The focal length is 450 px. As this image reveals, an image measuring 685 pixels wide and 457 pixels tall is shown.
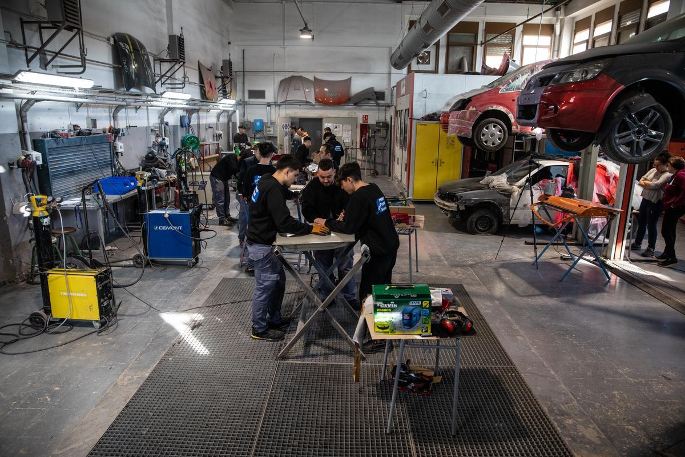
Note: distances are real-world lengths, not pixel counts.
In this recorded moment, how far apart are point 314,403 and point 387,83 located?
54.4 feet

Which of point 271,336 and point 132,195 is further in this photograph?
point 132,195

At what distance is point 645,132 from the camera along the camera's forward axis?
4426 millimetres

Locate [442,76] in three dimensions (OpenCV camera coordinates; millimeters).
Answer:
(2689, -4083, 12055)

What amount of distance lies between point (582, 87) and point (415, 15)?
15.1m

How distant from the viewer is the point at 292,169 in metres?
4.36

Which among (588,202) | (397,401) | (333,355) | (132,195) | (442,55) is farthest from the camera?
(442,55)

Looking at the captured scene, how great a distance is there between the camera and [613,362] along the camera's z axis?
173 inches

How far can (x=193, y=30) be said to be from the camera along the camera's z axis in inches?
550

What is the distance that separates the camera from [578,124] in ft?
14.6

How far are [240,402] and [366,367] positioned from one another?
3.86 feet

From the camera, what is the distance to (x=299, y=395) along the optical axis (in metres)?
3.77

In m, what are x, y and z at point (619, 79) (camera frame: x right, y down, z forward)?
(2.66, -1.43, 4.30)

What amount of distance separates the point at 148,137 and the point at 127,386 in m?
7.88

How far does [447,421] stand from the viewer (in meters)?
3.48

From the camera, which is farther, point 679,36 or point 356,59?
point 356,59

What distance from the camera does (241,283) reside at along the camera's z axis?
247 inches

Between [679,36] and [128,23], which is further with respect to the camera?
[128,23]

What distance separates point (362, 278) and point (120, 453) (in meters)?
2.42

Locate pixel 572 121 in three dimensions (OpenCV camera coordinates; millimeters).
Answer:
(2302, -1070, 4488)

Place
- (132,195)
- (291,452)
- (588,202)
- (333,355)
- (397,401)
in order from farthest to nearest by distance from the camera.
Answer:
(132,195) > (588,202) > (333,355) > (397,401) > (291,452)

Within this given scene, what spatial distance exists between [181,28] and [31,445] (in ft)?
39.9

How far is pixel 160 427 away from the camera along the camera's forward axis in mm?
3361
